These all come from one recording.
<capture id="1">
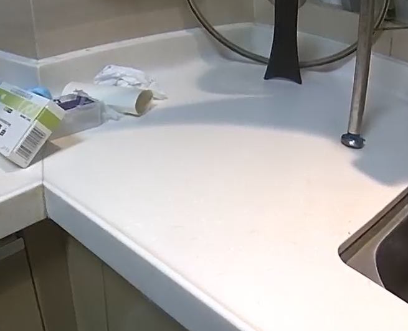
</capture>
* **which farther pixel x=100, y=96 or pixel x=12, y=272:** pixel x=100, y=96
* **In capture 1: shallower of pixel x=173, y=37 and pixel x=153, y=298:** pixel x=153, y=298
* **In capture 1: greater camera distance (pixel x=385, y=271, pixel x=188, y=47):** pixel x=188, y=47
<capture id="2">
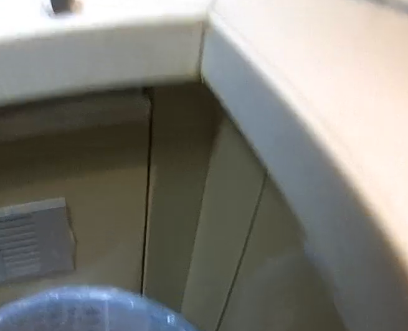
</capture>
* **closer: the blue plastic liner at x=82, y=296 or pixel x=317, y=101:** pixel x=317, y=101
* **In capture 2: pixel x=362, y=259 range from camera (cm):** 14.2
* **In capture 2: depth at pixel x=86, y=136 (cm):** 28.5
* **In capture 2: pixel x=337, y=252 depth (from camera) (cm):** 15.6
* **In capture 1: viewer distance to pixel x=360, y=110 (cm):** 51.1
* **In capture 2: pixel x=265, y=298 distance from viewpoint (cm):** 26.6
